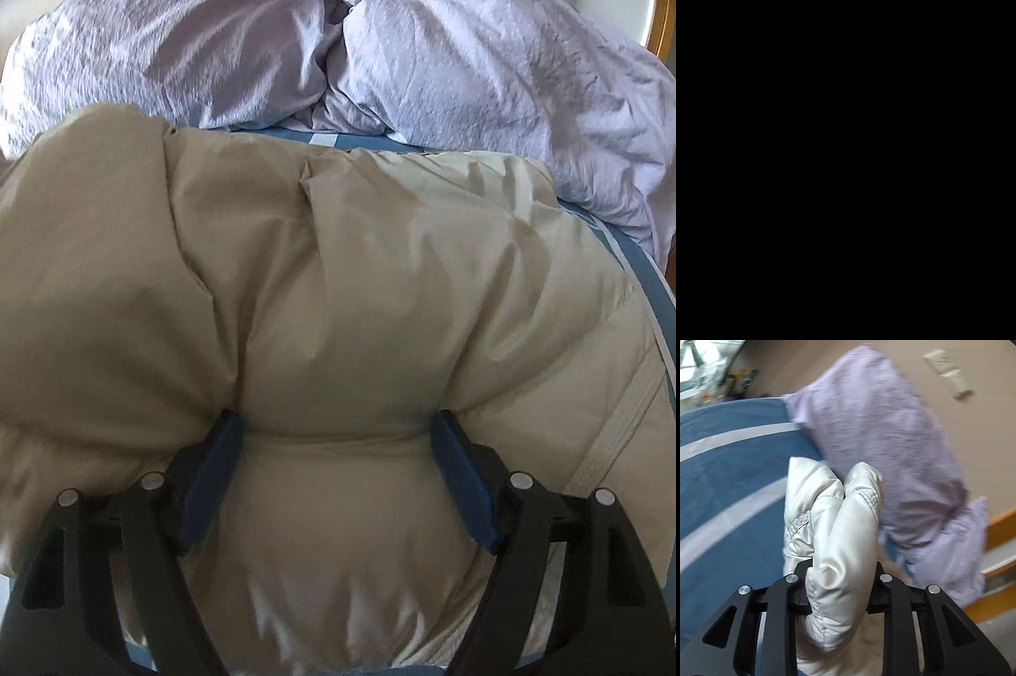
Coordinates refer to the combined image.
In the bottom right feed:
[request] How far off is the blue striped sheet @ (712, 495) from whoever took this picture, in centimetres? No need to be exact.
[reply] 16 centimetres
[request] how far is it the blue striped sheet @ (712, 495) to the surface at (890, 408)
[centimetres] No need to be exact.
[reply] 41 centimetres
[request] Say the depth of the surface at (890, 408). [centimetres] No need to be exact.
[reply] 33 centimetres
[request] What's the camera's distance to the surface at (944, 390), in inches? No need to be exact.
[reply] 14 inches
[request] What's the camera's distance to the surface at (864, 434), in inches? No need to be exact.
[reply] 14 inches
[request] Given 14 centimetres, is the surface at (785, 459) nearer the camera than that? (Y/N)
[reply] N
